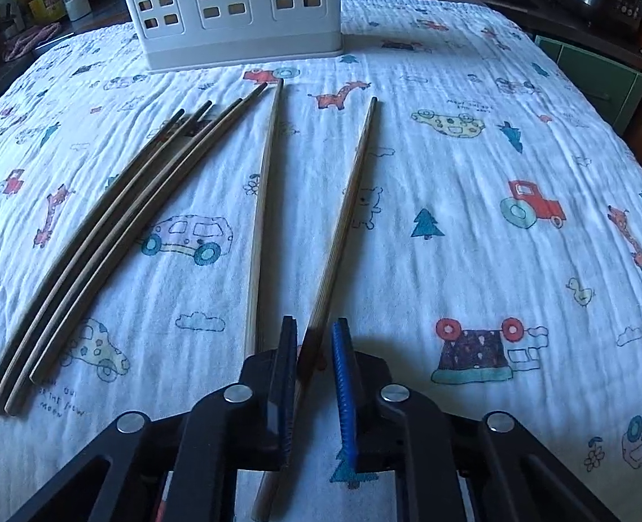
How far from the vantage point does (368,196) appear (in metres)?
0.174

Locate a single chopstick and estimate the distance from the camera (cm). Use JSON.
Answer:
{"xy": [260, 209], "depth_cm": 16.7}

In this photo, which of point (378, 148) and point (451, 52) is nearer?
point (378, 148)

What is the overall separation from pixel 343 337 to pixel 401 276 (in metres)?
0.050

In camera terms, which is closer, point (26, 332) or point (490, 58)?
point (26, 332)

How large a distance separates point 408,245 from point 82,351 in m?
0.162

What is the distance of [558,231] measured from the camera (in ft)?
0.525

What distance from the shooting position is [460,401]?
12.0 cm

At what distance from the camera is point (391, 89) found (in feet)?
0.753

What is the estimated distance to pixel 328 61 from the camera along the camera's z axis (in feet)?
0.854

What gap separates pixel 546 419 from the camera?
11.1 cm

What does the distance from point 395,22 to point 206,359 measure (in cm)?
38.6

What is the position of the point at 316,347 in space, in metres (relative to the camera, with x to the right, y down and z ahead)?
(-0.002, 0.034, 0.131)

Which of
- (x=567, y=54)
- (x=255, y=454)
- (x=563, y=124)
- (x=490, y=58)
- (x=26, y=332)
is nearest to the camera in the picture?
(x=255, y=454)

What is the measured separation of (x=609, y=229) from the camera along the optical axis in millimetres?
160

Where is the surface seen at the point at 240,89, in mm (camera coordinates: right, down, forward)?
(-60, -128, 232)

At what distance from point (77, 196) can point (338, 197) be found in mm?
169

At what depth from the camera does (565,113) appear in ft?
0.746
